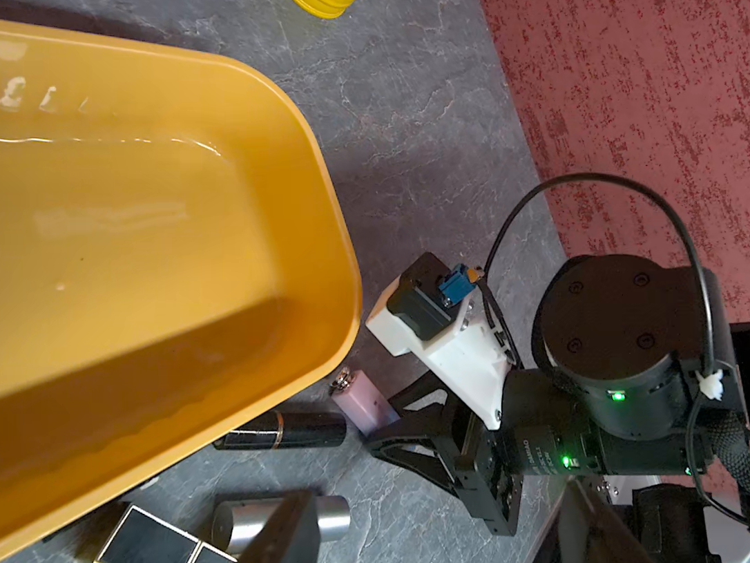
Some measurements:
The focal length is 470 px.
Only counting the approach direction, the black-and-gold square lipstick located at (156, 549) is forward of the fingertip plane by 0.062 metres.
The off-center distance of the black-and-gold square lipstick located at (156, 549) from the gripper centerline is 0.123 metres to the left.
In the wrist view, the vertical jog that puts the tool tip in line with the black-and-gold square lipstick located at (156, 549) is 0.111 metres down.
